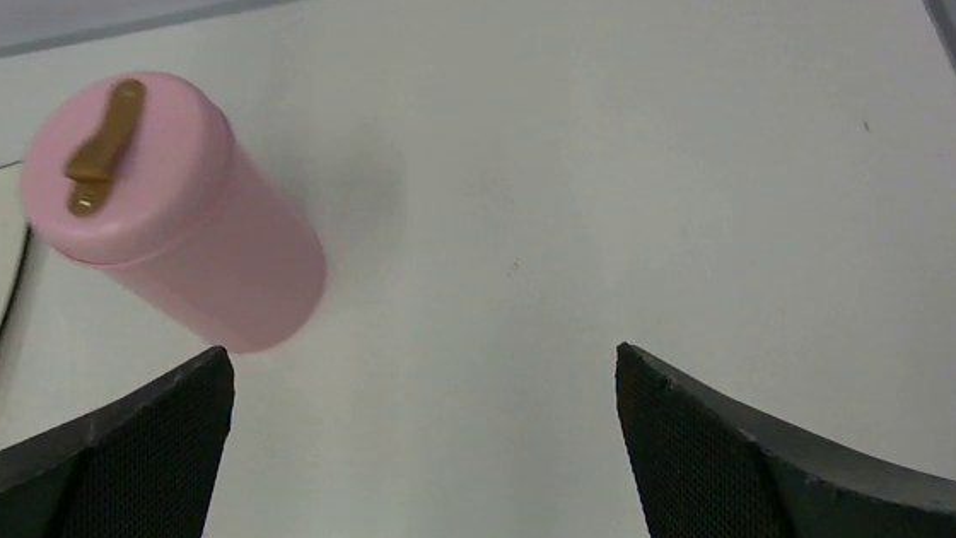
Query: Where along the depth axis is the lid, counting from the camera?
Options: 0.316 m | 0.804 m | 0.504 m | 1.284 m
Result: 0.316 m
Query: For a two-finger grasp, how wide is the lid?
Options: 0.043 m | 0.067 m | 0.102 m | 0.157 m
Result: 0.102 m
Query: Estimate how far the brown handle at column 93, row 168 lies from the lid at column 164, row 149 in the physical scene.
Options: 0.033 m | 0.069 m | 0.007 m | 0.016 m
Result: 0.033 m
